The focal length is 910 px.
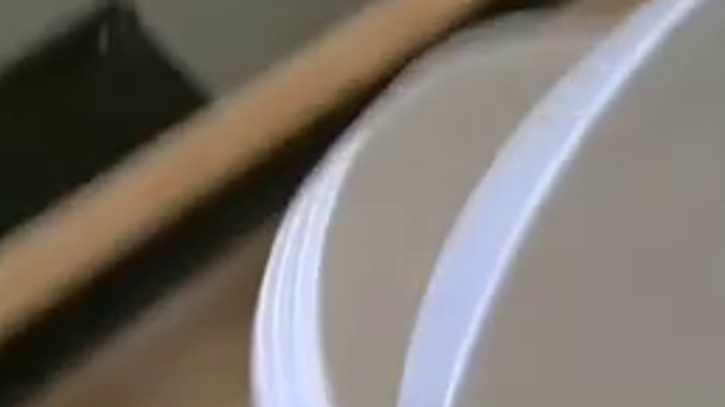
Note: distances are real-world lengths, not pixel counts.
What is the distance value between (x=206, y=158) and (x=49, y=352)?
8.5 cm

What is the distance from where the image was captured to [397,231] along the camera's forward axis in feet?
0.773

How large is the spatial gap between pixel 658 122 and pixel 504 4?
0.282 m

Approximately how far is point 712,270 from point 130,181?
222mm

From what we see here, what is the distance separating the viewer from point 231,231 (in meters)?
0.313

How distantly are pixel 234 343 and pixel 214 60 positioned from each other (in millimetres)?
1012

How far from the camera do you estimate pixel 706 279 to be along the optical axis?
0.122 m

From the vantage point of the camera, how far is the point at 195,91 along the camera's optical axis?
0.720 metres

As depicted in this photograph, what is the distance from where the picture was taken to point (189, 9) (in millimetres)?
1292

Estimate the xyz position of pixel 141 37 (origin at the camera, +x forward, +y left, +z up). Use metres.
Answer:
(0.725, 0.173, 0.128)

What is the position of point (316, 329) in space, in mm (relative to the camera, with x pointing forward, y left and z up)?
(208, 11, -29)

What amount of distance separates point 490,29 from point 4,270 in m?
0.210

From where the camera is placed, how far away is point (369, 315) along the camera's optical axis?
8.85 inches

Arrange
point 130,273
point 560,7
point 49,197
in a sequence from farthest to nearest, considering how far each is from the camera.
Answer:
point 49,197 > point 560,7 > point 130,273

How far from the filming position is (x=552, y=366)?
11.1 cm

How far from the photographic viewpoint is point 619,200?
0.111 meters

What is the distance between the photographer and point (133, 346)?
0.286m

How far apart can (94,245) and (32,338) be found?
35 mm

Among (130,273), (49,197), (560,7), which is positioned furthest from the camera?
(49,197)

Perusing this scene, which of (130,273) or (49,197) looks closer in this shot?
(130,273)

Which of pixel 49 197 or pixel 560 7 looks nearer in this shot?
pixel 560 7

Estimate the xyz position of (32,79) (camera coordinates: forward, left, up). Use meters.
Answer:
(0.685, 0.248, 0.092)
